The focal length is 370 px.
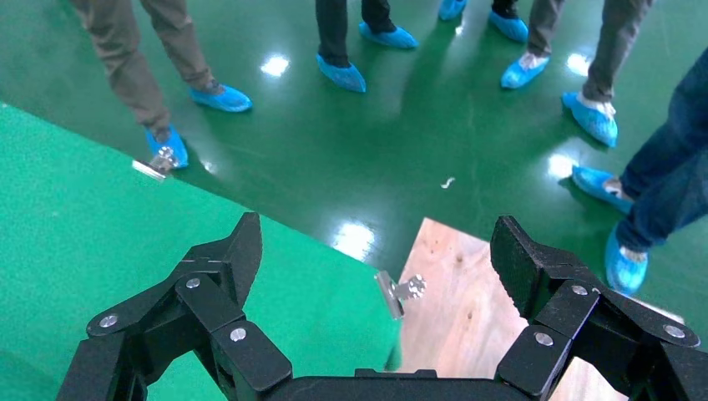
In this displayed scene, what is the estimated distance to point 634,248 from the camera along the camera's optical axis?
1257mm

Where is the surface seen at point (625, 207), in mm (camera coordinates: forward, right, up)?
(1411, 1053, -12)

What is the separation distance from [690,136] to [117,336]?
1.426 metres

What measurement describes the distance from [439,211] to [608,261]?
2.064 feet

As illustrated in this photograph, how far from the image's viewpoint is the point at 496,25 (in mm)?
1988

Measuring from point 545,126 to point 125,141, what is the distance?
1.943 metres

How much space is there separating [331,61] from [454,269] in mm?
1139

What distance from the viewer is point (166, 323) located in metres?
0.091

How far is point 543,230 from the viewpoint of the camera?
144.3 cm

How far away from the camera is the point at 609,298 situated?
97mm

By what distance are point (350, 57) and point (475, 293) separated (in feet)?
4.418

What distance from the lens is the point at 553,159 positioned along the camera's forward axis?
5.255 feet

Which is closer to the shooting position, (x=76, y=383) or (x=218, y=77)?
(x=76, y=383)

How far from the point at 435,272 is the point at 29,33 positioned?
2.469 meters

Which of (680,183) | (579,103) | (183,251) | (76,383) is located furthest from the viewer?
(579,103)

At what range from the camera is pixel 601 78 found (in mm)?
1522

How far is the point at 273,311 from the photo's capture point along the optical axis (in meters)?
0.547

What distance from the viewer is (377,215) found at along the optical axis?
150.2 centimetres

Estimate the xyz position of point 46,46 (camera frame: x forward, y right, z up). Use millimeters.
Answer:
(1929, -1658, 845)

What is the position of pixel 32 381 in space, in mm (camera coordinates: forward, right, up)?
(511, -459, -250)

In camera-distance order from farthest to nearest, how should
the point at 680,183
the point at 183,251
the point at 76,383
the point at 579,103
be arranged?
the point at 579,103 > the point at 680,183 > the point at 183,251 > the point at 76,383

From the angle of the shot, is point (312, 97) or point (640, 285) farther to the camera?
point (312, 97)
